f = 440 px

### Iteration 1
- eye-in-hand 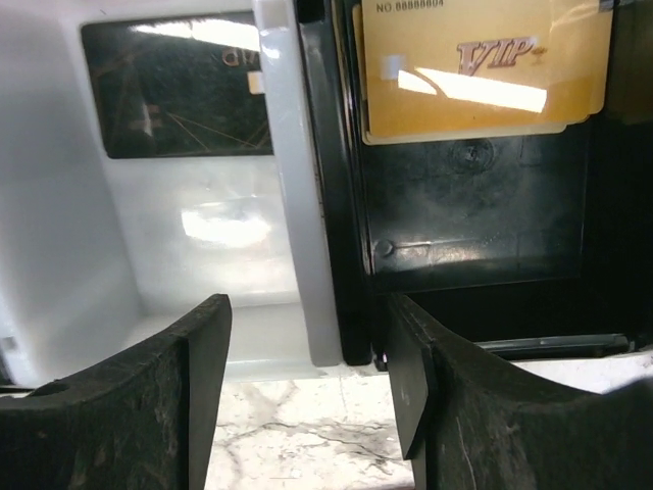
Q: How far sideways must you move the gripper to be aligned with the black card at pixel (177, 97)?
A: Left by 58 millimeters.

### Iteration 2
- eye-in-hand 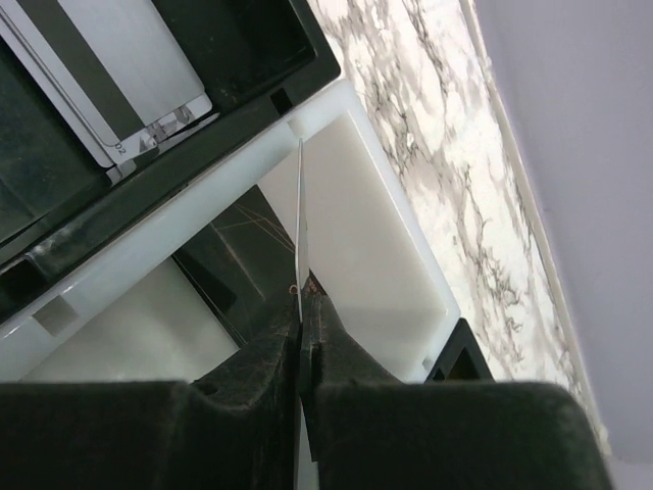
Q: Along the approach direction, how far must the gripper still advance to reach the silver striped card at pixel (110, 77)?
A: 77 millimeters.
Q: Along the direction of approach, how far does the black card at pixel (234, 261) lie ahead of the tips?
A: 46 millimeters.

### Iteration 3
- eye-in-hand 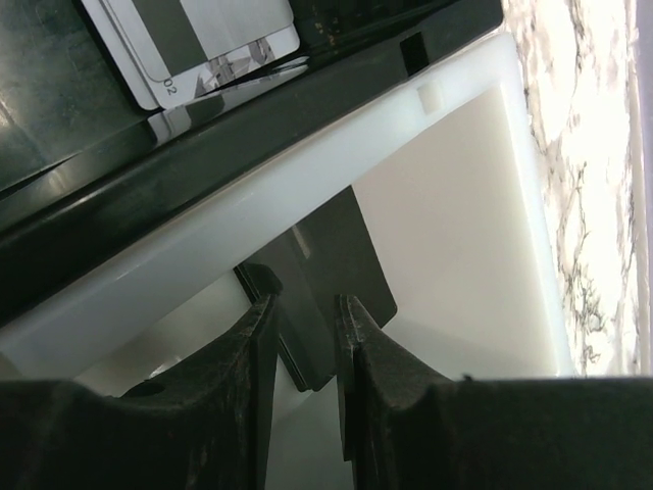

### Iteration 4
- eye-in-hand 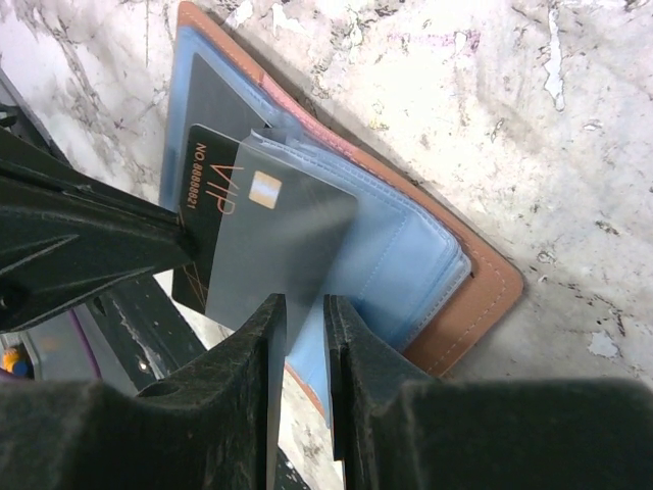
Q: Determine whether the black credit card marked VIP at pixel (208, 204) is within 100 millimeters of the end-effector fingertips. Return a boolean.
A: True
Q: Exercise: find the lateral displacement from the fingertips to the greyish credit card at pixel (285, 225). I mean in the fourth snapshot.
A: Left by 7 millimeters.
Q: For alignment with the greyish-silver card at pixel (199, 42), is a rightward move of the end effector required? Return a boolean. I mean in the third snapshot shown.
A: False
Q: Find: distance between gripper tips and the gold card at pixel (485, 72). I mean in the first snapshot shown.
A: 111 millimeters.
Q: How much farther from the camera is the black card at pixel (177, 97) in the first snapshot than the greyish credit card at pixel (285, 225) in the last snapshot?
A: 48 millimeters.
